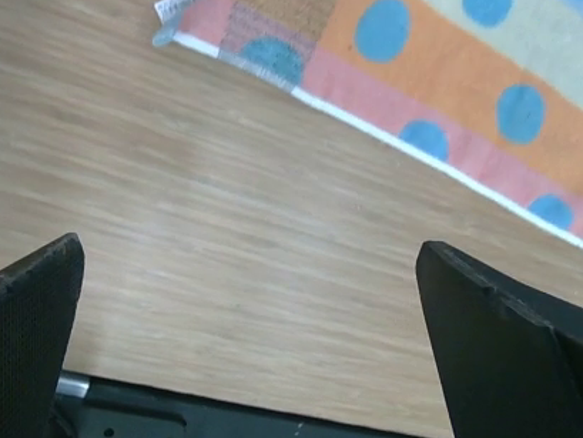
How far am I from the white label, measured at the fingertips?
23.6 centimeters
